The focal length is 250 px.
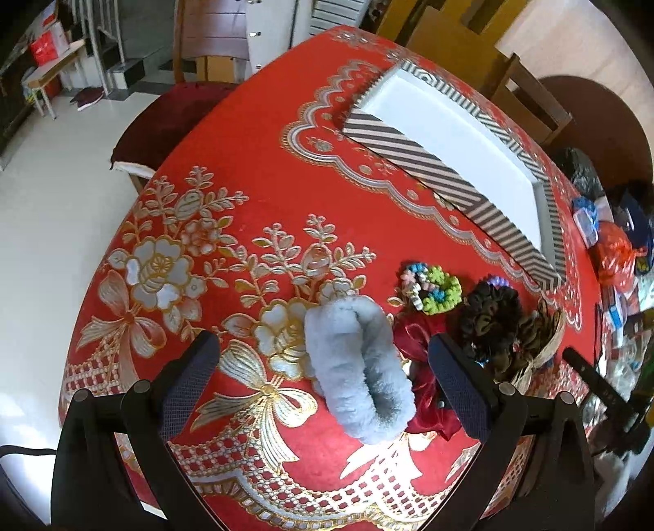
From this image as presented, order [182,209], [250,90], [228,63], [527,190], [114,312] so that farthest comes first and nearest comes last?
1. [228,63]
2. [527,190]
3. [250,90]
4. [182,209]
5. [114,312]

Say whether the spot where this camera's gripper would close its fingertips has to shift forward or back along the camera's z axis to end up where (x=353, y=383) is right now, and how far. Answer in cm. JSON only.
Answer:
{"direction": "back", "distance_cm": 2.1}

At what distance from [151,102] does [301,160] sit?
167.9 centimetres

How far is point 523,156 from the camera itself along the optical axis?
295mm

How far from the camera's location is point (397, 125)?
24.5 cm

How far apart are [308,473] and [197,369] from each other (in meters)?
0.11

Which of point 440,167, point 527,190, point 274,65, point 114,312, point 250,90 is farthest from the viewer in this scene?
point 527,190

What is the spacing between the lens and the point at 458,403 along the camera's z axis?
0.07 meters

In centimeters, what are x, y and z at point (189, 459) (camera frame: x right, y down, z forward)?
(-8.5, 12.1, 10.6)

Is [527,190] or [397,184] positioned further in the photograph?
[527,190]

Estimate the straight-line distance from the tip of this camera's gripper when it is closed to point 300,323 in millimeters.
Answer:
28

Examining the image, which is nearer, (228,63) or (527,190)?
(527,190)

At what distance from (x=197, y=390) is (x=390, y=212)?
7.30 inches

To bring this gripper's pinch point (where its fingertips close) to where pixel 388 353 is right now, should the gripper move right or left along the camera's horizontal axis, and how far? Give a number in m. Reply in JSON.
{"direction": "right", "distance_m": 0.033}

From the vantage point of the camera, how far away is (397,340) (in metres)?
0.17

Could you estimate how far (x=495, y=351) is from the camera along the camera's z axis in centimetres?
14.9

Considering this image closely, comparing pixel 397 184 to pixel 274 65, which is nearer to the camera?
pixel 397 184

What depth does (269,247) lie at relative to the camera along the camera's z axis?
0.17m

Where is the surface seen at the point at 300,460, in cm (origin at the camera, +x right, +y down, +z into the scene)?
(-1.5, 12.3, 12.5)

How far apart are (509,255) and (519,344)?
4.66 inches

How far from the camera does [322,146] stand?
0.21 m

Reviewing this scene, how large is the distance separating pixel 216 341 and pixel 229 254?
7.1cm

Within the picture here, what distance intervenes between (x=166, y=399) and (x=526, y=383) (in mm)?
249

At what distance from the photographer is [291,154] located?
196 millimetres

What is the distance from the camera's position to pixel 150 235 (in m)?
0.14

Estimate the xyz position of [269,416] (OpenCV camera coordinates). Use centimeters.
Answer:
(-3.3, 9.1, 13.1)

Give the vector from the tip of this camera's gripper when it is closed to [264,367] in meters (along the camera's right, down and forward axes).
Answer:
(-0.036, 0.026, 0.010)
